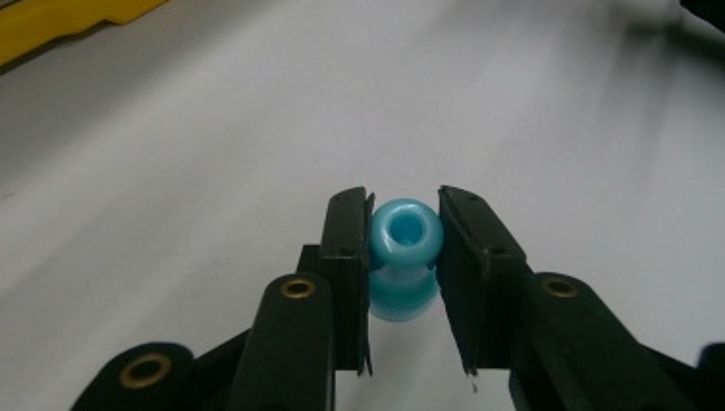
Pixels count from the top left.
How far does the spot at pixel 29,232 lie from the point of view of this shot?
(A) 293 mm
(B) 154 mm
Answer: (B) 154 mm
The spot at pixel 579,172 and the spot at pixel 631,301: which one is nearer to the camera?
(A) the spot at pixel 579,172
(B) the spot at pixel 631,301
Answer: (B) the spot at pixel 631,301
Can you estimate how far the spot at pixel 697,219 is from the spot at pixel 29,232?
(A) 282 mm
(B) 544 mm
(C) 1047 mm
(D) 147 mm
Answer: (A) 282 mm
How far back from the lens is the spot at pixel 122,139?
(A) 182 mm
(B) 275 mm
(C) 416 mm
(D) 631 mm
Answer: (A) 182 mm
Camera-to-spot at pixel 697,219 range?
(A) 95 mm
(B) 194 mm
Answer: (B) 194 mm
How far is the spot at pixel 463,101 away from the spot at pixel 631,301?
(A) 82 mm
(B) 253 mm
(C) 120 mm
(D) 174 mm
Answer: (C) 120 mm
Depth to the spot at pixel 253,132, please.
(A) 111 mm
(B) 192 mm
Answer: (B) 192 mm
In this image, is the spot at pixel 463,101 over 100 mm away from the camera?
(A) Yes
(B) No
Answer: (A) Yes
